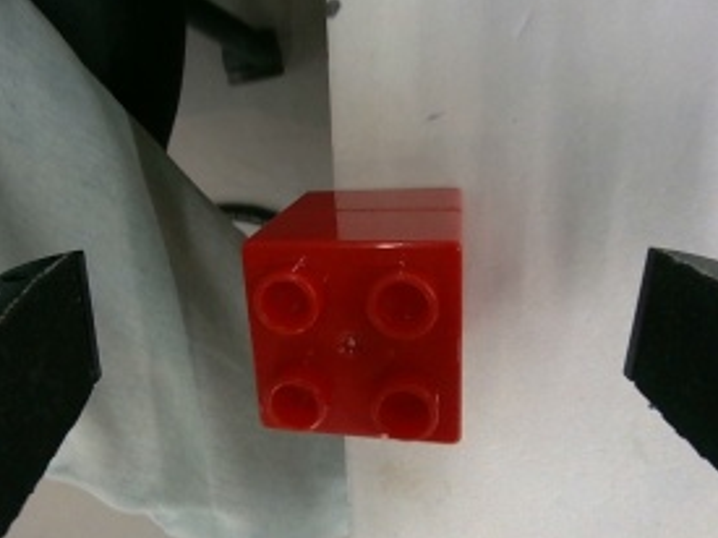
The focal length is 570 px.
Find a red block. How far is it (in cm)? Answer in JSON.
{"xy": [351, 262], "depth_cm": 7.8}
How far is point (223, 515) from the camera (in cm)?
24.7
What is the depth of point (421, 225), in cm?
8.5
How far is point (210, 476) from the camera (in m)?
0.242
